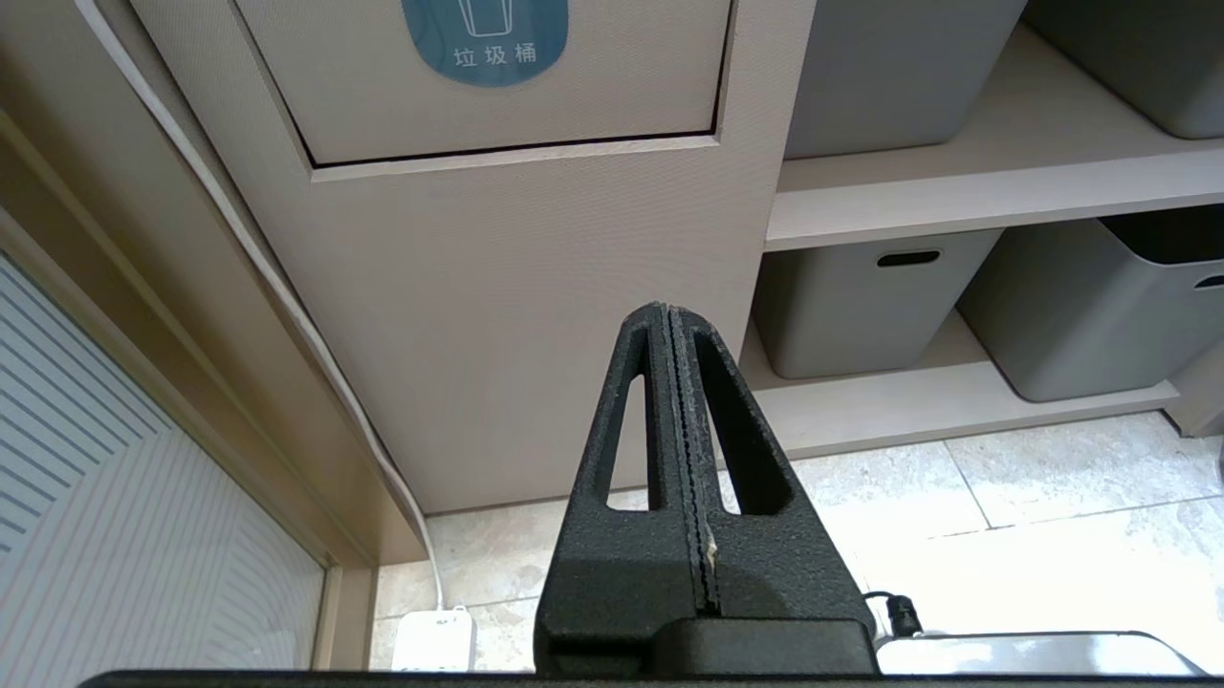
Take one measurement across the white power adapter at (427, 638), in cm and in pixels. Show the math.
True size ≈ 10.3 cm
Edges: (395, 638), (474, 638)
Size in the image = 474 - 395 = 79 px
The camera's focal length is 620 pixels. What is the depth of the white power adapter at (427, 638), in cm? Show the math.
Distance from the camera = focal length · true size / size in the image = 620 · 10.3 / 79 = 80.8 cm
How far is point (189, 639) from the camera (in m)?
0.492
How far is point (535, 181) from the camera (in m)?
0.477
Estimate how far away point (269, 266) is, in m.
0.448
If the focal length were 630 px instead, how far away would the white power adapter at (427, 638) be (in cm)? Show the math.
Distance from the camera = focal length · true size / size in the image = 630 · 10.3 / 79 = 82.1 cm
